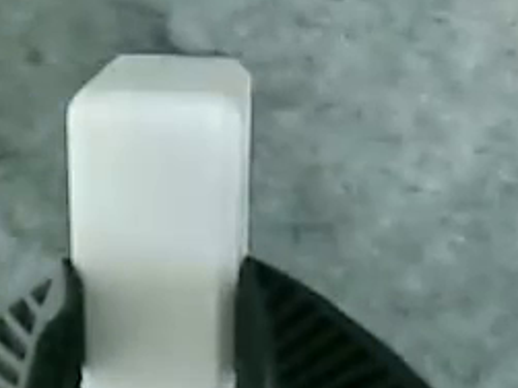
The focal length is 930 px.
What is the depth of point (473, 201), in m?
0.14
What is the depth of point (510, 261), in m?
0.14
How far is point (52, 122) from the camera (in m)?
0.14
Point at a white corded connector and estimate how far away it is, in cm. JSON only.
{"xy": [157, 180], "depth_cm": 11.5}
